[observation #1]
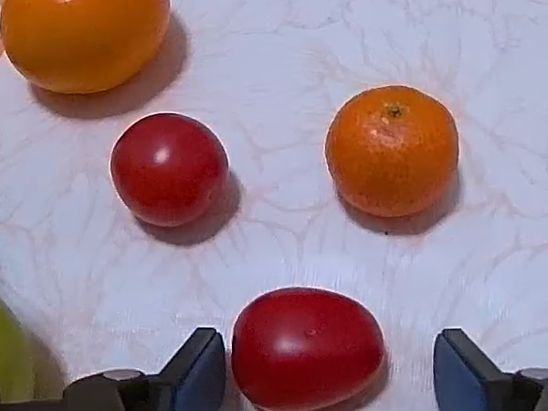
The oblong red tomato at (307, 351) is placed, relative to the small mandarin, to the left in this shot.
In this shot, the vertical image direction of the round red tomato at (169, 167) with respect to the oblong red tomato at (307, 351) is up.
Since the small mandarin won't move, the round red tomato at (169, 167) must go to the right in the image to meet it.
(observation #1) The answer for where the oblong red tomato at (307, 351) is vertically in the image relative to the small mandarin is down.
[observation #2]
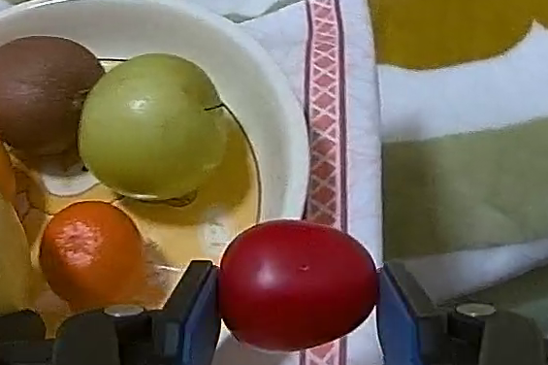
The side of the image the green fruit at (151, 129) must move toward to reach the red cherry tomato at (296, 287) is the right.
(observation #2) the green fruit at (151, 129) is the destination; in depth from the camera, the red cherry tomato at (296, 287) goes farther
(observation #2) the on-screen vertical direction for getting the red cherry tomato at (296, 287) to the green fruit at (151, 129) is up
